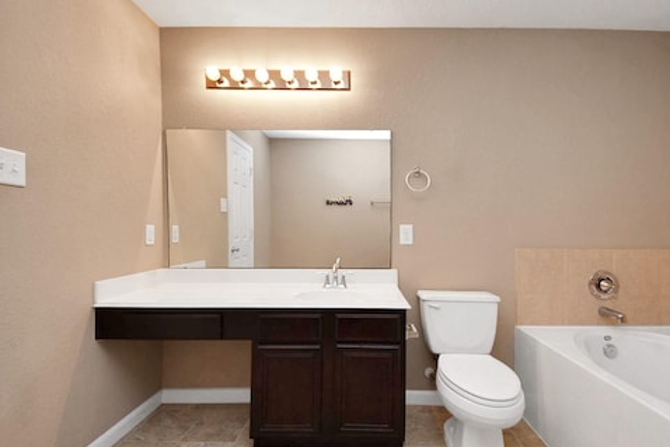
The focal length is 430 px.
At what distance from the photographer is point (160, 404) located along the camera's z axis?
2.69 meters

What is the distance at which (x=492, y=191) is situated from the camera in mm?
2547

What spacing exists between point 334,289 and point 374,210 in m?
0.53

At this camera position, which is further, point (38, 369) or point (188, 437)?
point (188, 437)

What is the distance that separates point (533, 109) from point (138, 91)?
7.49ft

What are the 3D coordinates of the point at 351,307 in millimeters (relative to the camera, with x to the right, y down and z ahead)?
(79, 396, 1987)

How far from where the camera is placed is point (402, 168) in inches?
102

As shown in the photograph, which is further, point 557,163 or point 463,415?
point 557,163

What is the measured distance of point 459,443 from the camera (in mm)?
1911

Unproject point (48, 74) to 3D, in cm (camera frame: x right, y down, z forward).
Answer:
(-112, -58, 175)

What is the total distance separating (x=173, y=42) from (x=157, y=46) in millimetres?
93

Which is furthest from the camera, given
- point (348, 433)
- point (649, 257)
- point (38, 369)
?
point (649, 257)

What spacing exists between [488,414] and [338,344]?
716 mm

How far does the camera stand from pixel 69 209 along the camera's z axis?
73.4 inches

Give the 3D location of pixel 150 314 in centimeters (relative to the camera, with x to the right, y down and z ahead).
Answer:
(-86, 43, 205)

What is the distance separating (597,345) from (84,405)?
2.62 m

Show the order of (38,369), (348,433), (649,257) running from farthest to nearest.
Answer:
(649,257) → (348,433) → (38,369)

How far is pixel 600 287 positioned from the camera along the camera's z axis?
2.48 m

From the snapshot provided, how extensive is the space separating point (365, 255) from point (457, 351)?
762 mm

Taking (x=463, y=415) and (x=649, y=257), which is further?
(x=649, y=257)

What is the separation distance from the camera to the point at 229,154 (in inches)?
104

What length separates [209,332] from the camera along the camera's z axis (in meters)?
2.04

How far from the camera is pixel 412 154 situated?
2576 mm
